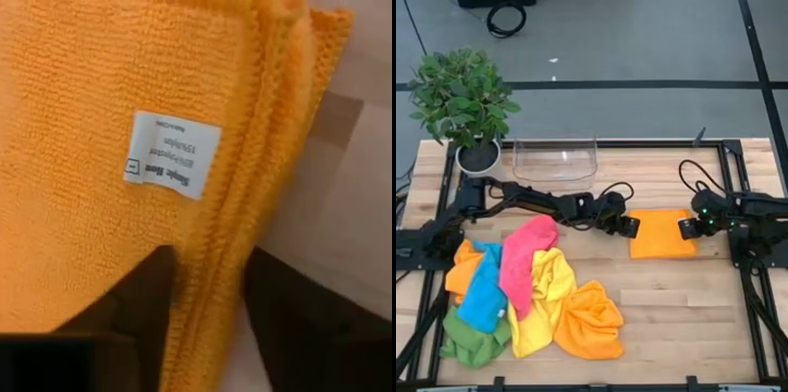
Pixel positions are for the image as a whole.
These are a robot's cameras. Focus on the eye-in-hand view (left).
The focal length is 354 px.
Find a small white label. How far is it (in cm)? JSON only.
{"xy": [173, 154], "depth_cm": 10.2}
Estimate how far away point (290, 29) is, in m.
0.09
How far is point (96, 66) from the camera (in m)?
0.11
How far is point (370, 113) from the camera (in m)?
0.09
